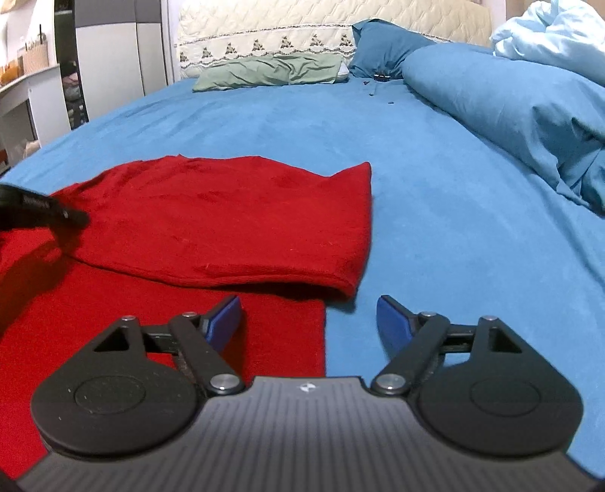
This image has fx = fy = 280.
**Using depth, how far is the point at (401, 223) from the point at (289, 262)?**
roughly 121 mm

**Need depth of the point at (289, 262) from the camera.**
Roughly 158 mm.

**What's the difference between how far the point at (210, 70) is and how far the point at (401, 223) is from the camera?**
Around 788 mm, I think.

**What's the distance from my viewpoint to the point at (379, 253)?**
It's 203 mm away.

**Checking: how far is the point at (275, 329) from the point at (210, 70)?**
approx 1239 mm

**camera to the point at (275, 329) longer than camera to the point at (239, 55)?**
no

